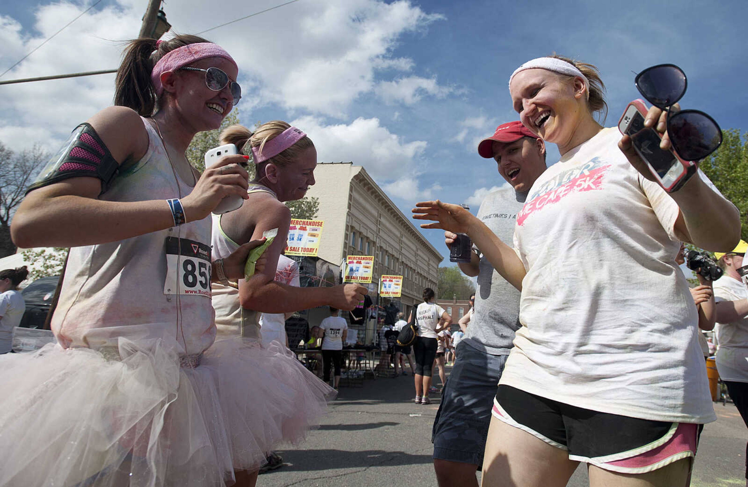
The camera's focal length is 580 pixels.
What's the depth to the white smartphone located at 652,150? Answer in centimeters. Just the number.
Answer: 85.1
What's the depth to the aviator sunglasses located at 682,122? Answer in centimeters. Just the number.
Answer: 79.3
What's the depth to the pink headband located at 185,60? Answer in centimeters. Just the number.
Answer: 114.3
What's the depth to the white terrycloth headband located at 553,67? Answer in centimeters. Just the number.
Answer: 129.7
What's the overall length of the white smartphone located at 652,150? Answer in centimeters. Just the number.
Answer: 13.8
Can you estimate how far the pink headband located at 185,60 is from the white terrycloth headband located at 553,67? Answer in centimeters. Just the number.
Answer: 78.2
